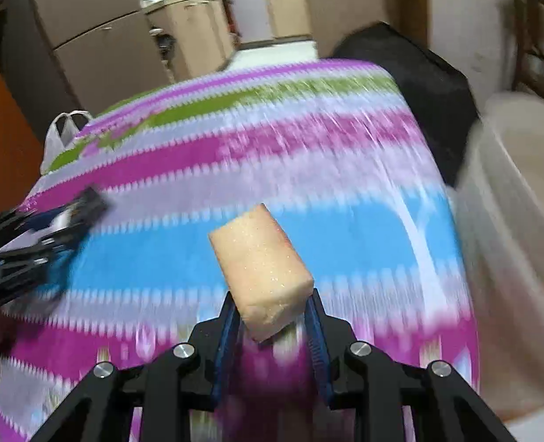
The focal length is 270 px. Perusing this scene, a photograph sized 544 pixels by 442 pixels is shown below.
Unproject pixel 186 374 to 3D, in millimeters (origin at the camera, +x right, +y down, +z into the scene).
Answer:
(-25, 44, 65)

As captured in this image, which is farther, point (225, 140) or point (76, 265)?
point (225, 140)

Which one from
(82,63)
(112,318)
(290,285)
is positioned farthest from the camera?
(82,63)

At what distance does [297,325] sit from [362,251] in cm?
5.9

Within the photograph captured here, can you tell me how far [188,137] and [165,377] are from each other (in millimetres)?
272

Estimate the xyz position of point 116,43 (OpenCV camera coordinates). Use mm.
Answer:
(-628, -726, 778)

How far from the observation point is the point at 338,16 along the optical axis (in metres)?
1.15

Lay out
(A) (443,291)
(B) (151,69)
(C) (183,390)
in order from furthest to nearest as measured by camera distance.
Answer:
1. (B) (151,69)
2. (A) (443,291)
3. (C) (183,390)

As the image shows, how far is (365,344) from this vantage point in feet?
0.24

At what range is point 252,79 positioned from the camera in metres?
0.37

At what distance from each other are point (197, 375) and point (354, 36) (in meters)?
1.46

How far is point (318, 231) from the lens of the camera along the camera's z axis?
170 millimetres

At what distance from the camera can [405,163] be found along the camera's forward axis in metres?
0.20

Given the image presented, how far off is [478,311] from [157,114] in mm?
437

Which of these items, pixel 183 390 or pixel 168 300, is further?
pixel 168 300

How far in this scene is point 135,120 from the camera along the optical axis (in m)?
0.37

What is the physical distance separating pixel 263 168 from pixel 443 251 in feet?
0.49

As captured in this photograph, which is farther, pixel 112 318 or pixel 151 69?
pixel 151 69

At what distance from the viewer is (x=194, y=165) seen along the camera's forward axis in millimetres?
245

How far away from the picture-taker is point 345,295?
139 millimetres

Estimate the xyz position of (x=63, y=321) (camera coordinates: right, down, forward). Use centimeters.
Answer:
(-16.8, 7.8, 15.7)

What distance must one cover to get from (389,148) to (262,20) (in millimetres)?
3062

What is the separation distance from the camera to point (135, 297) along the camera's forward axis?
16.2cm
